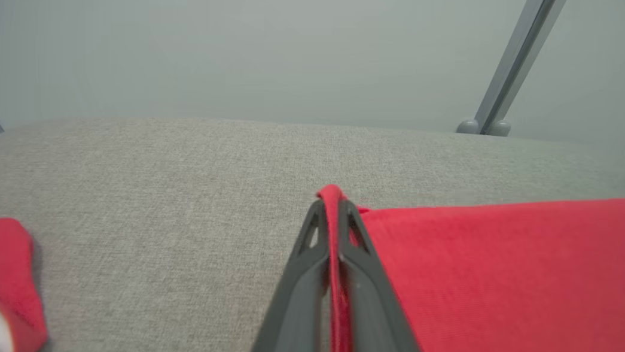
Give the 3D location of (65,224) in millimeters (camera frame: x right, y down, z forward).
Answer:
(-143, 28, 180)

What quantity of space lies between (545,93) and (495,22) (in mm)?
184

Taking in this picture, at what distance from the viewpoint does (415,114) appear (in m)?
0.53

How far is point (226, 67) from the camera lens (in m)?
0.49

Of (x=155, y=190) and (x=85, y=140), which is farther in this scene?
(x=85, y=140)

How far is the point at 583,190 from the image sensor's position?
0.22m

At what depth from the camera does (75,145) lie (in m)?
0.25

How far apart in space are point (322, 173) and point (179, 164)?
105mm

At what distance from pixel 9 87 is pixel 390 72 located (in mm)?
662

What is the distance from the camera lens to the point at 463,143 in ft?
0.91

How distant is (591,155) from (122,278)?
0.41 metres

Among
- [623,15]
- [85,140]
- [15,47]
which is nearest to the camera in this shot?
[85,140]

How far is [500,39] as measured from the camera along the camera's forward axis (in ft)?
1.43

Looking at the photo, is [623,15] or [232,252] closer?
[232,252]

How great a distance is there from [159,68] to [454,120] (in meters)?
0.52

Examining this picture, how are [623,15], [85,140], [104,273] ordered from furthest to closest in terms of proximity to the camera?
1. [623,15]
2. [85,140]
3. [104,273]

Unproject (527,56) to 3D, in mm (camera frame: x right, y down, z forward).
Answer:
(356, -199, 451)

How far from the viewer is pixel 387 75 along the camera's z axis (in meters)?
0.48

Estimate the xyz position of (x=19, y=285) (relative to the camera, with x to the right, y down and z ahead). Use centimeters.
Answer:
(-13.2, 5.0, 13.9)

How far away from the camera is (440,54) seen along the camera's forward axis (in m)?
0.46

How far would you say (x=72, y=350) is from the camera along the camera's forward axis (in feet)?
0.42

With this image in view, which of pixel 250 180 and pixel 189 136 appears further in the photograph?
pixel 189 136

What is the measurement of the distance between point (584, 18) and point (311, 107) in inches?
18.06
